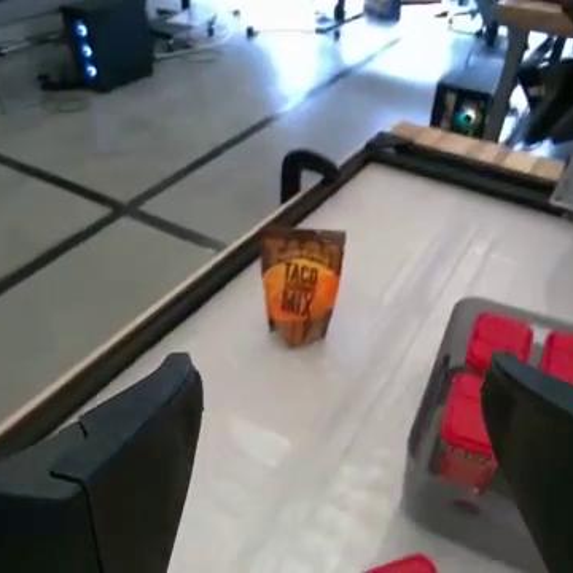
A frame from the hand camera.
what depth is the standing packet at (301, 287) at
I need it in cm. approx. 51.4 cm
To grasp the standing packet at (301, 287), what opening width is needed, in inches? approx. 3.0 in
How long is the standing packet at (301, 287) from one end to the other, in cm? approx. 12.5 cm
